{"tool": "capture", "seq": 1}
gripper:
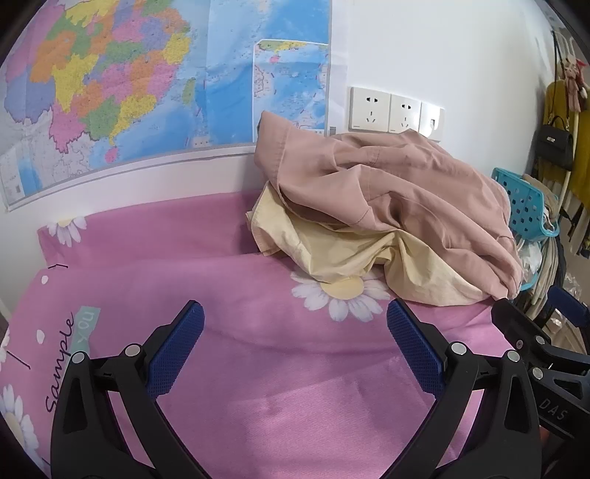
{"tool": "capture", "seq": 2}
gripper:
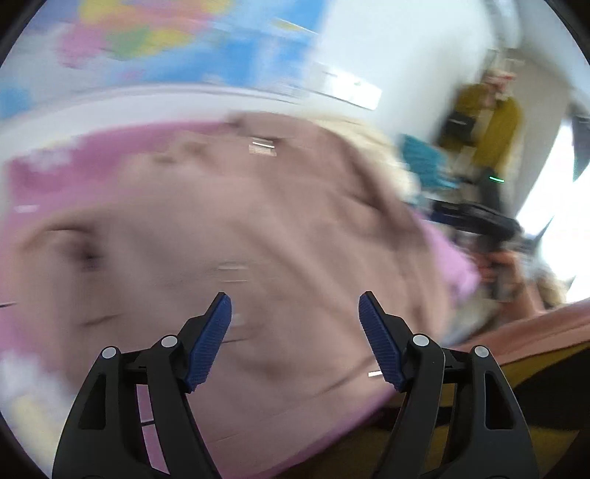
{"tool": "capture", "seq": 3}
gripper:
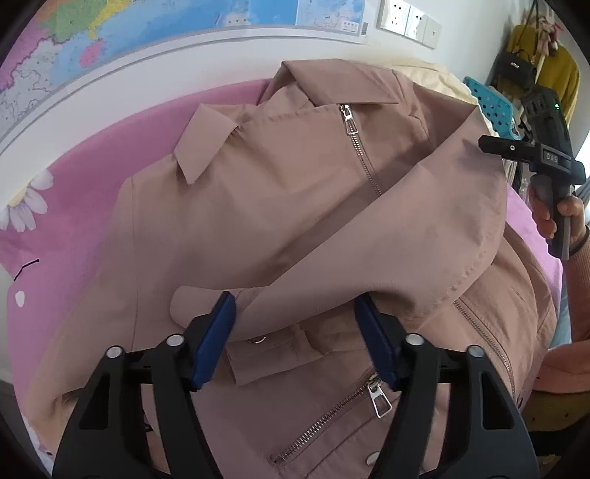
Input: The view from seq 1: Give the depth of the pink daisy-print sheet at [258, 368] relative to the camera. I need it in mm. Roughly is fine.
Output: The camera is 214 millimetres from the pink daisy-print sheet at [258, 368].
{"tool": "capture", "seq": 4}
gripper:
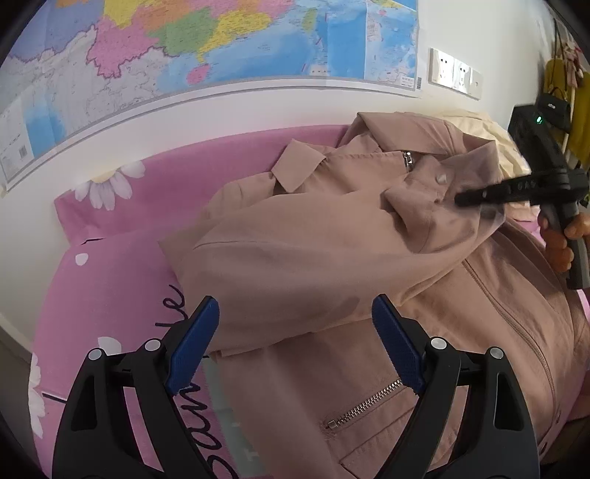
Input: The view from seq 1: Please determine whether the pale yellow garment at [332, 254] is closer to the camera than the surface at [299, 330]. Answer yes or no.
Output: no
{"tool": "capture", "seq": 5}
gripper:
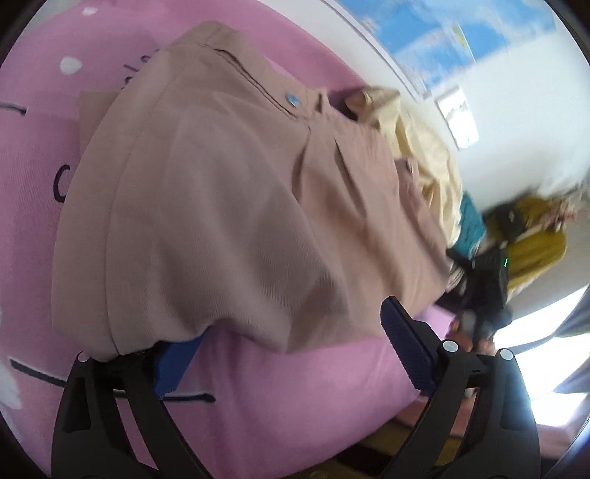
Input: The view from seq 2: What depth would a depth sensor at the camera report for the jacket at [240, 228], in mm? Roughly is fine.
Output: Estimated at 294 millimetres.
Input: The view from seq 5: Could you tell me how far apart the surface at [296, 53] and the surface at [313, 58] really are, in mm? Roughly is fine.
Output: About 34 millimetres apart.
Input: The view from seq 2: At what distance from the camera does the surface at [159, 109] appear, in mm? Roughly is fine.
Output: Approximately 355 millimetres.
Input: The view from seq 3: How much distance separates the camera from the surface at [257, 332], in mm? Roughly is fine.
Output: Looks like 111 millimetres.
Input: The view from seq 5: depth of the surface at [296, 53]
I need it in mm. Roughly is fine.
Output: Somewhere near 306 millimetres.
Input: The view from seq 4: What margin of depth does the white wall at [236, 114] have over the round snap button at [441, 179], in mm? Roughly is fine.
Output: 69 millimetres.
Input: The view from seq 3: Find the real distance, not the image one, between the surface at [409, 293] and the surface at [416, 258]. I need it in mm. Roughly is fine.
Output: approx 19 millimetres
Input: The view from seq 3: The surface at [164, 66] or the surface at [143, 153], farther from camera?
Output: It would be the surface at [143, 153].
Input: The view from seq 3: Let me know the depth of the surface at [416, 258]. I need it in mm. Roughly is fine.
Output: Around 108 millimetres.
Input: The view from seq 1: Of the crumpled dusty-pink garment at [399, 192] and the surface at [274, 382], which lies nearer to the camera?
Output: The surface at [274, 382] is nearer the lens.
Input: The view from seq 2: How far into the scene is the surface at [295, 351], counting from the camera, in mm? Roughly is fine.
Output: About 214 millimetres from the camera.
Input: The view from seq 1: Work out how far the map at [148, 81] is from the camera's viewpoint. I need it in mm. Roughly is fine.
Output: It's about 253 millimetres away.
